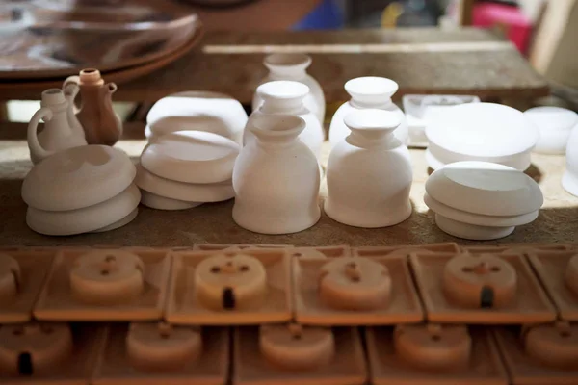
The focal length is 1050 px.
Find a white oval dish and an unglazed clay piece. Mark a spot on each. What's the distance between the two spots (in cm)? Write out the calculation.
White oval dish: at (78, 178), depth ≈ 83.4 cm
Unglazed clay piece: at (376, 176), depth ≈ 84.0 cm
Gap across the image ≈ 23.8 cm
Depth gap = 84.0 - 83.4 = 0.6 cm
Distance = √(gap across the image² + depth gap²) = √(23.8² + 0.6²) = 23.8 cm
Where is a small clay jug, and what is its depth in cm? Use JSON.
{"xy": [96, 108], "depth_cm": 95.1}
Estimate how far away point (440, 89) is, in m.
1.112
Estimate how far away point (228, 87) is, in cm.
113.2
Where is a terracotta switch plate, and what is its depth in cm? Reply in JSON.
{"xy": [481, 290], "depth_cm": 71.4}
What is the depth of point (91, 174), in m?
0.839
